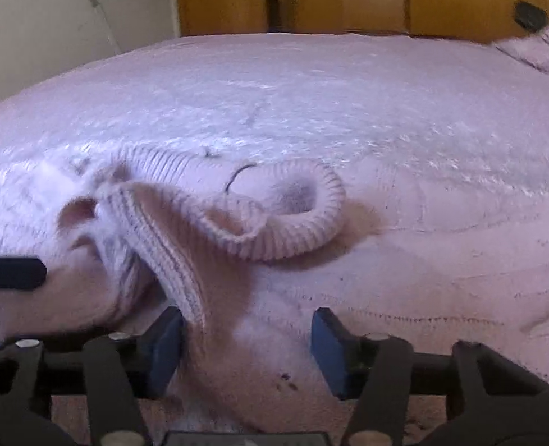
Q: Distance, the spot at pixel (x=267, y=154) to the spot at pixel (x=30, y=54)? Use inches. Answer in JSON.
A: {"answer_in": 91.9}
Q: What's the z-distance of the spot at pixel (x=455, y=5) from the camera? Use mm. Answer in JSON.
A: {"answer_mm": 2324}
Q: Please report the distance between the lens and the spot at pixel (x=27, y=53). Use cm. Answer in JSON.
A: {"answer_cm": 200.9}
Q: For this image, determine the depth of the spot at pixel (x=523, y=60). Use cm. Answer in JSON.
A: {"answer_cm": 105.0}
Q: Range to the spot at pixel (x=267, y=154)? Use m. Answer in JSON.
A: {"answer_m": 0.418}
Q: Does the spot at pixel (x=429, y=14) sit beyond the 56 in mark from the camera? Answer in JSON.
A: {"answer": true}
